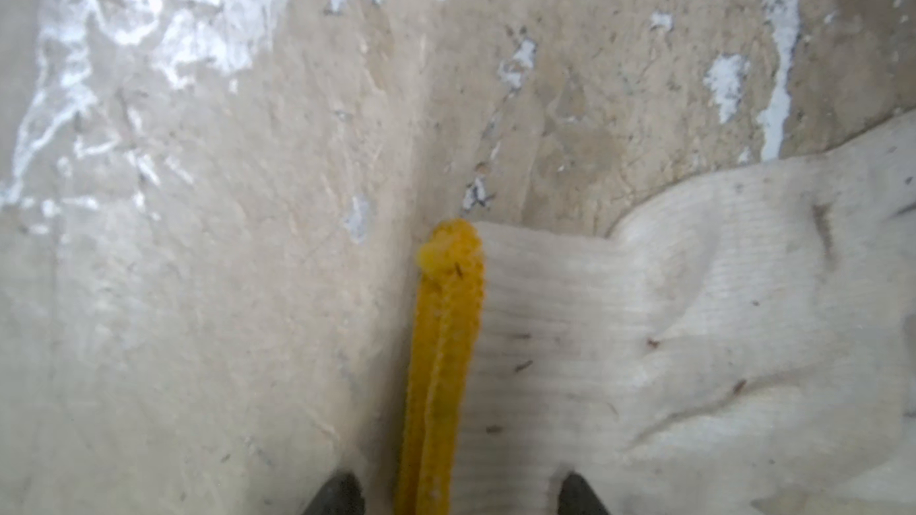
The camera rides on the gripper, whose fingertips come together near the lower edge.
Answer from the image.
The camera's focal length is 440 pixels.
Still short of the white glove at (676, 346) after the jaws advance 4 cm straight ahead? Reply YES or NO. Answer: NO.
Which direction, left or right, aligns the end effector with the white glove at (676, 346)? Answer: Right, judging by the image.
